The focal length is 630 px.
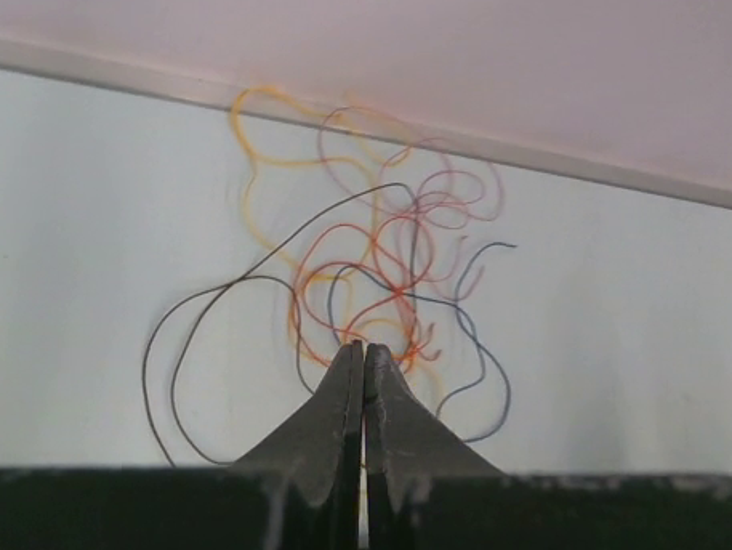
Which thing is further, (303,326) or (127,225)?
(303,326)

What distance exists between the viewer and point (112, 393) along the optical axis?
0.473 meters

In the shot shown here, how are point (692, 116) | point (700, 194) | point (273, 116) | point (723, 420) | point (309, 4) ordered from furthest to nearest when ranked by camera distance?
point (700, 194)
point (723, 420)
point (692, 116)
point (273, 116)
point (309, 4)

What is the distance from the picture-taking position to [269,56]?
20.85 inches

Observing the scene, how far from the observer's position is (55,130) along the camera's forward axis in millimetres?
500

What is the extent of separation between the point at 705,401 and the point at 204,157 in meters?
0.594

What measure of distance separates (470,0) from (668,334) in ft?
1.453

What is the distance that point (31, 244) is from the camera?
1.557ft

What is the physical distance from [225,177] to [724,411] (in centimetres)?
60.2

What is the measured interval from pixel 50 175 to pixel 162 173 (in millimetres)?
85

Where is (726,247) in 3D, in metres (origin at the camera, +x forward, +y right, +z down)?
(0.767, 0.446, -0.034)

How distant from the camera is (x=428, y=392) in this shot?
1.868 ft

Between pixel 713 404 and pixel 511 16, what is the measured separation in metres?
0.495

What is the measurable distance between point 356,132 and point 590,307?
307mm

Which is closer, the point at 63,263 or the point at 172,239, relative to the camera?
the point at 63,263

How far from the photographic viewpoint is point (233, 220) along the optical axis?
53.9 cm

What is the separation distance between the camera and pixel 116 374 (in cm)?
47.7

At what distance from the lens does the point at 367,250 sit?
22.84 inches

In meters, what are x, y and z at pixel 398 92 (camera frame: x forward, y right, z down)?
(0.583, 0.030, -0.170)

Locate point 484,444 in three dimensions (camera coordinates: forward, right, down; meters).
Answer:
(0.579, 0.110, 0.157)

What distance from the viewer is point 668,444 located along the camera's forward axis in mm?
659

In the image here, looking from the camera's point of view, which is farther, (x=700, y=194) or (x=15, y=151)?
(x=700, y=194)

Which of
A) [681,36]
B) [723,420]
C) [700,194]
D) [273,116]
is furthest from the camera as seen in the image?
[700,194]
